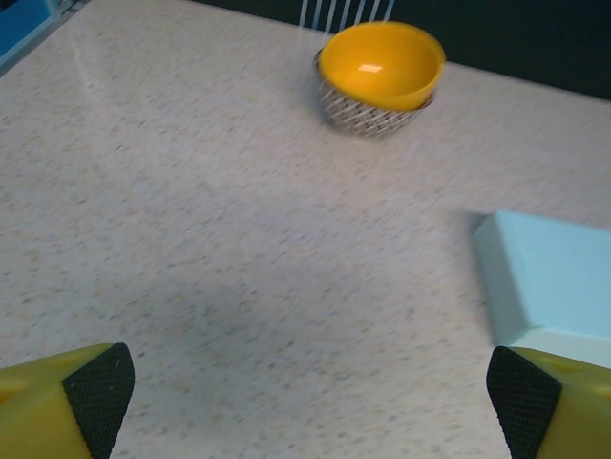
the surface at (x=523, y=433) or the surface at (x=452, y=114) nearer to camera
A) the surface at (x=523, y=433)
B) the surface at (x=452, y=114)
A)
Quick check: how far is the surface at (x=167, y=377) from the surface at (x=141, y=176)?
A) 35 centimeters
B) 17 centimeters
B)
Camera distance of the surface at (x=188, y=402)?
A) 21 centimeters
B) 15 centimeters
A)
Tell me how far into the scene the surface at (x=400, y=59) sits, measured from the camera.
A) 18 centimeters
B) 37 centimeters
B)
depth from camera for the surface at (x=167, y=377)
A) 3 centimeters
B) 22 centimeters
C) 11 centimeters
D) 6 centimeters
B)
